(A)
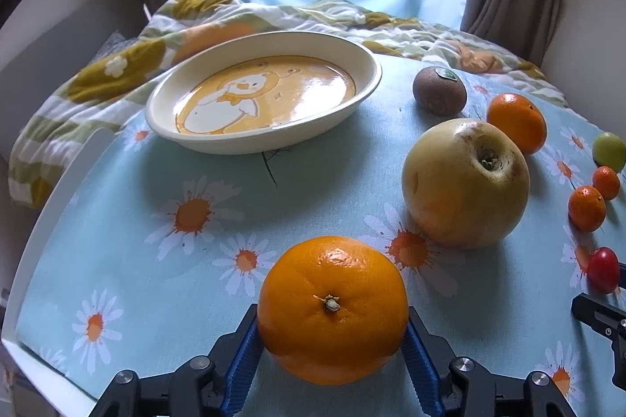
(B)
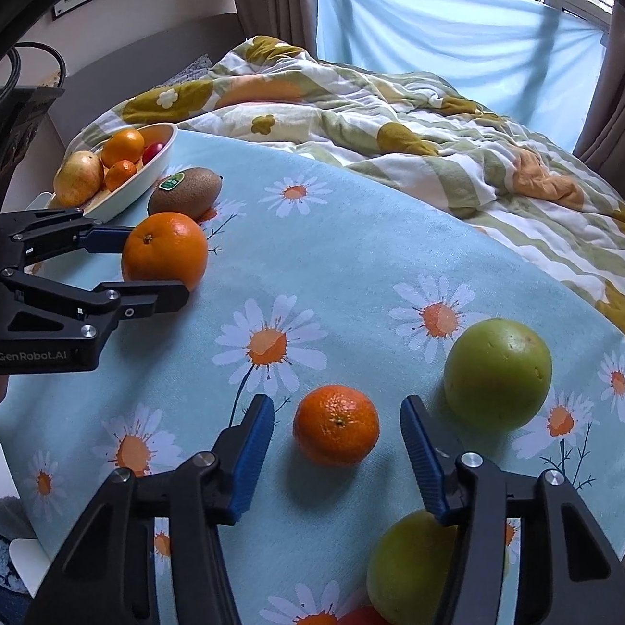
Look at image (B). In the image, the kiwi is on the left.
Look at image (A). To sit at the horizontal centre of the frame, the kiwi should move left.
